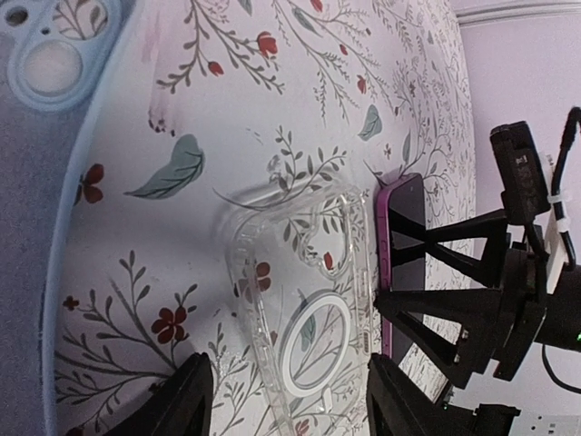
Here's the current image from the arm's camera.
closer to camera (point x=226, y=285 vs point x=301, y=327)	point x=226, y=285
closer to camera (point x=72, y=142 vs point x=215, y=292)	point x=72, y=142
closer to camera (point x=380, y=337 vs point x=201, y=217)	point x=201, y=217
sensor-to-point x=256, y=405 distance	4.5 inches
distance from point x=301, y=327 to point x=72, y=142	4.6 inches
